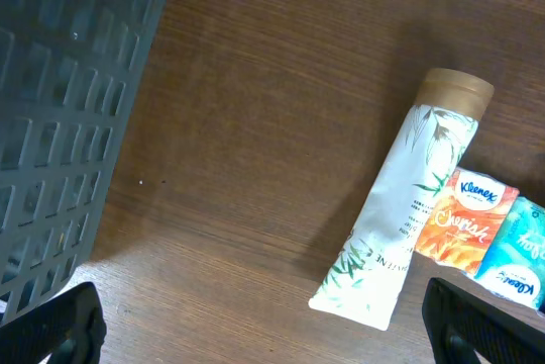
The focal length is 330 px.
Question: what's the side-to-side gap from the fingers to the packet at pixel (477, 198)
Use centimeters. Number only. Positive means right.
Answer: 16.7

Question: tcp to the packet at pixel (477, 198) along the approach axis, how far
Use centimeters. Number only.
Answer: 15.2

